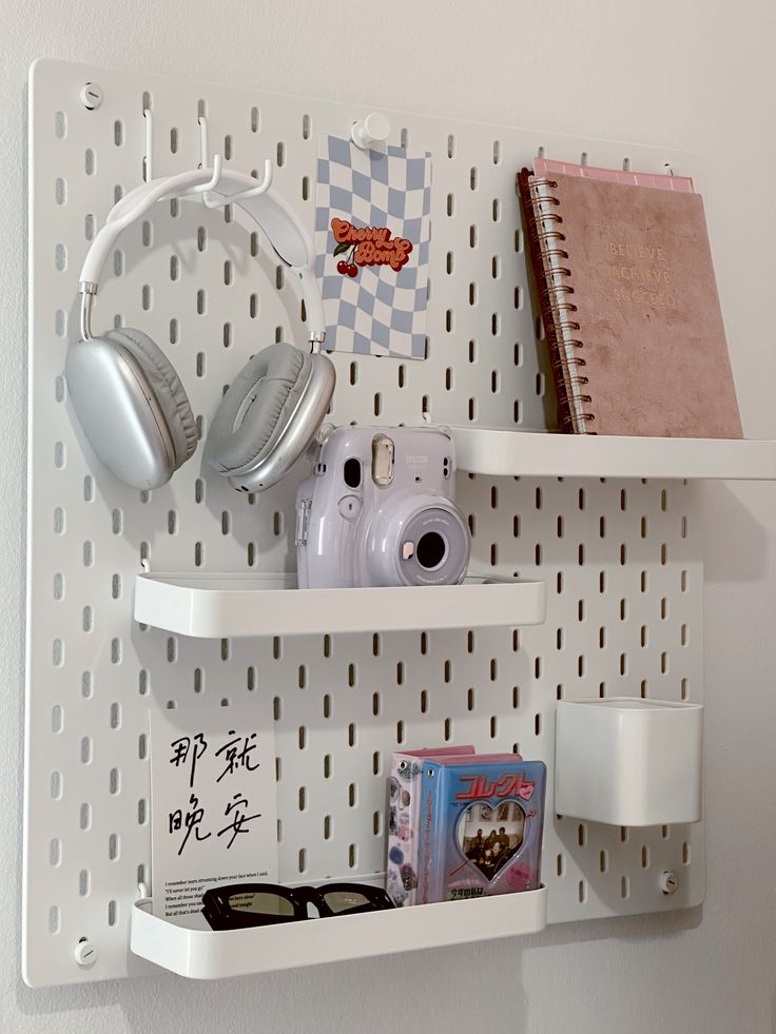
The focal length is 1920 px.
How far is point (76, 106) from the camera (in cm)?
121.4
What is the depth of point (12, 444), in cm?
121.7
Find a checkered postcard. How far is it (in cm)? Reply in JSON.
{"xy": [372, 248], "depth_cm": 130.5}
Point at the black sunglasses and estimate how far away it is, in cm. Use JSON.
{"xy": [287, 902], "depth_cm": 119.5}
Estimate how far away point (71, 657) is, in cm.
121.6
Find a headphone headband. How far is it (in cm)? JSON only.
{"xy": [253, 207], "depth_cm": 123.1}
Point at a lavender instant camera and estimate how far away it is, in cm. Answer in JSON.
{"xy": [381, 511], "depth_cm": 122.6}
